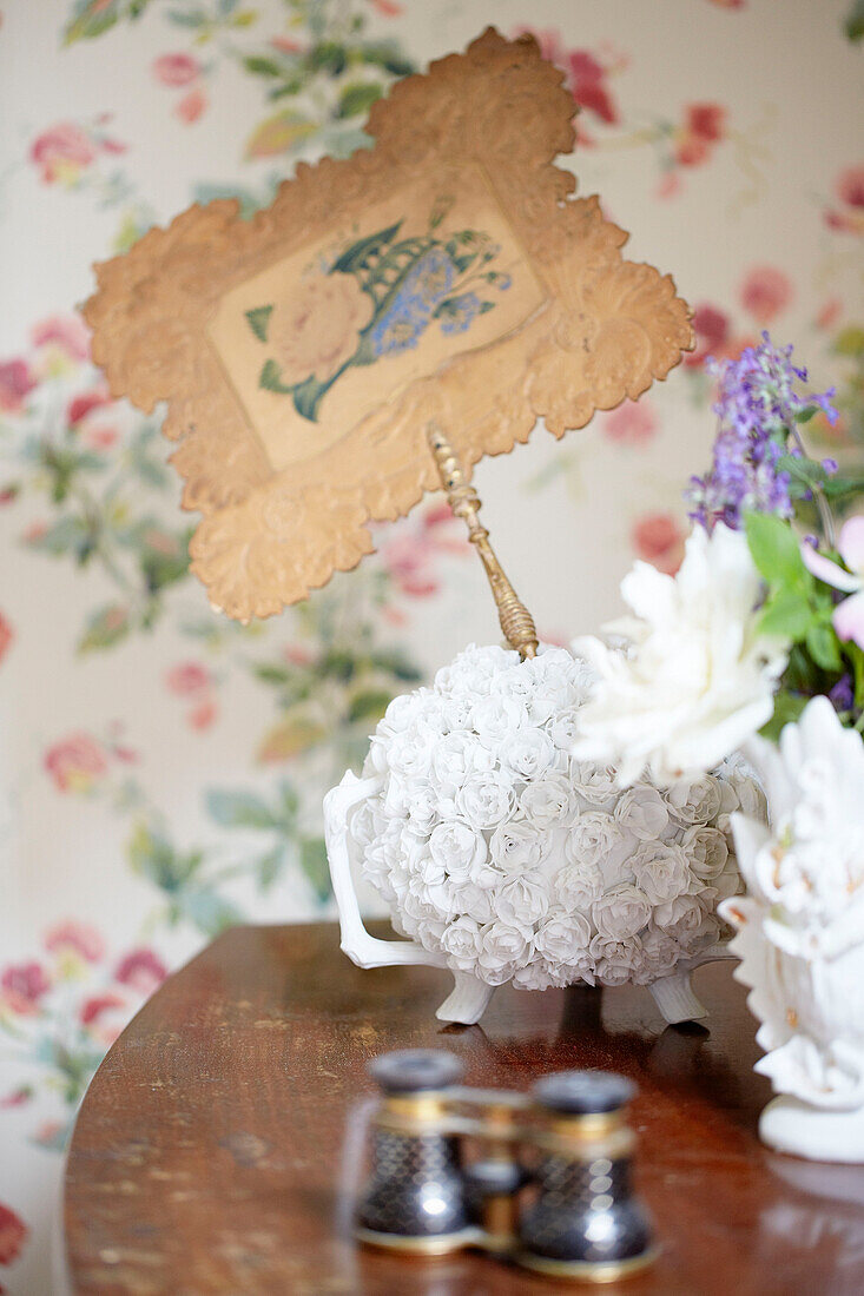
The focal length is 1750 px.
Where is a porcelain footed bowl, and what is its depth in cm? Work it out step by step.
Pixel: (527, 841)
Edges: (348, 775), (725, 931)
Apparent size = sqrt((725 - 348)**2 + (931 - 775)**2) = 408 px
Real size ~ 16.5 cm
Depth = focal length * real size / apparent size = 1750 * 16.5 / 408 = 70.8 cm
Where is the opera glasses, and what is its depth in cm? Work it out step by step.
Pixel: (510, 1170)
Edges: (373, 1135), (645, 1212)
Apparent size = sqrt((645 - 373)**2 + (1212 - 1135)**2) = 283 px
Real size ~ 8.6 cm
Depth = focal length * real size / apparent size = 1750 * 8.6 / 283 = 53.2 cm
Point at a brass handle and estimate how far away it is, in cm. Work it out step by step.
Pixel: (479, 540)
Edges: (429, 425), (531, 656)
Apparent size = sqrt((531 - 429)**2 + (656 - 425)**2) = 253 px
Real size ~ 11.4 cm
Depth = focal length * real size / apparent size = 1750 * 11.4 / 253 = 78.9 cm
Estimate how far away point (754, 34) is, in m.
1.116
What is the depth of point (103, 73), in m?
1.176
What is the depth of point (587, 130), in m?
1.119
